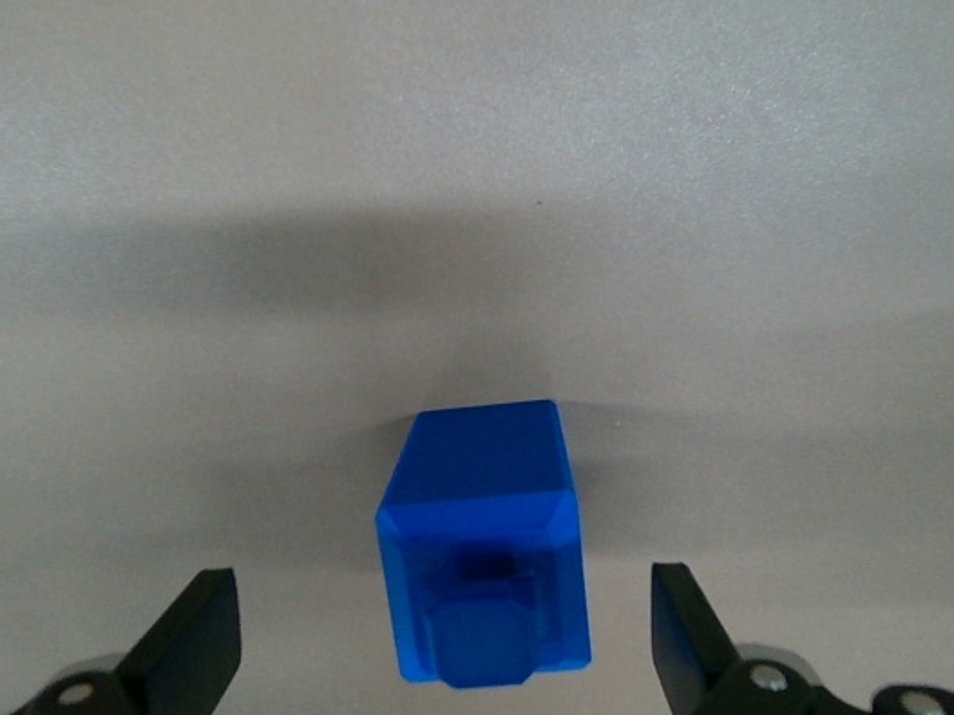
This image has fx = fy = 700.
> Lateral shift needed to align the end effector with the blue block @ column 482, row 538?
7 millimeters right
